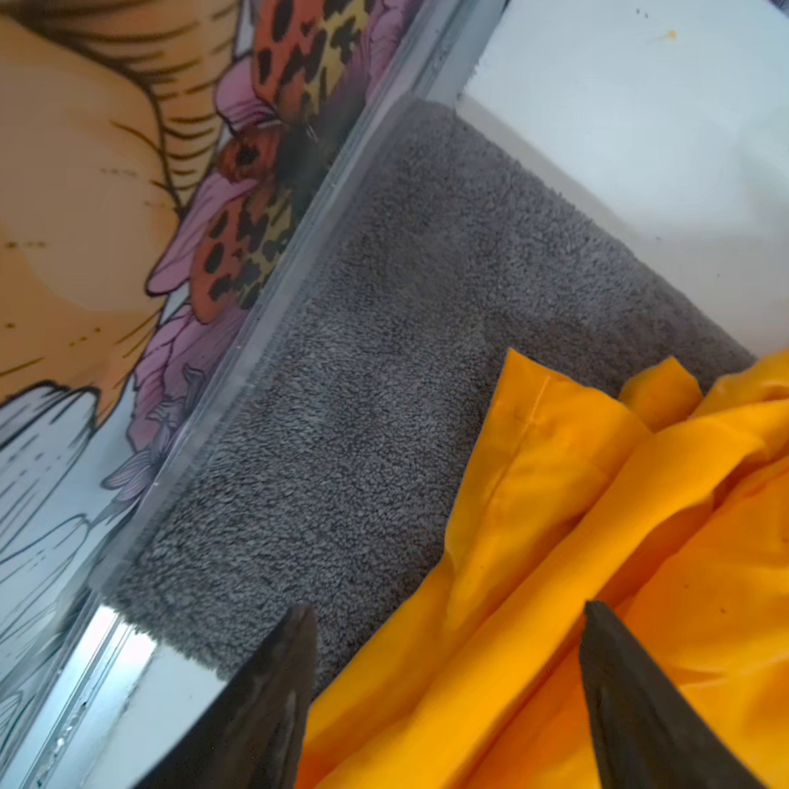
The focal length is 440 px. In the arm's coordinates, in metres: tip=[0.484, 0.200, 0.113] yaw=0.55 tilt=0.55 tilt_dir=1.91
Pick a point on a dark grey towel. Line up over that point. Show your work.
Dark grey towel: pixel (383, 375)
Spot straight below the gripper: (423, 543)
Offset right in the image ≈ -0.016 m
Offset up in the image ≈ 0.059 m
Image right, in the arm's axes = (cos(yaw), sin(yaw)) = (cos(0.55), sin(0.55)) = (0.853, 0.523)
Image up, in the arm's axes = (-sin(yaw), cos(yaw)) = (-0.523, 0.853)
Move = offset right × image right + offset up × image up = -0.016 × (0.853, 0.523) + 0.059 × (-0.523, 0.853) = (-0.045, 0.042) m
New position = tip + move = (0.484, 0.200) + (-0.045, 0.042) = (0.439, 0.242) m
Distance to move = √((-0.045)² + 0.042²) = 0.062 m
Lined up already (within 0.02 m)? 0.062 ≥ 0.02, so no
